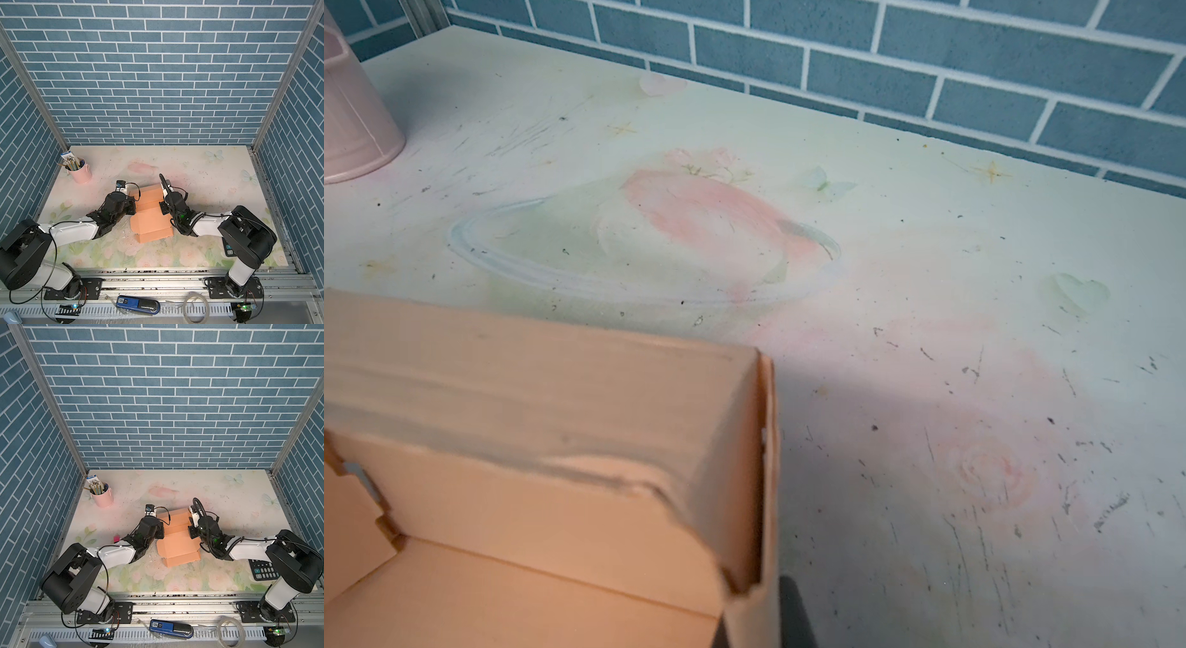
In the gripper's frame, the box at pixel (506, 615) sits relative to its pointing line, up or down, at 74 mm down.
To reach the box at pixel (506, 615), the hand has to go left.
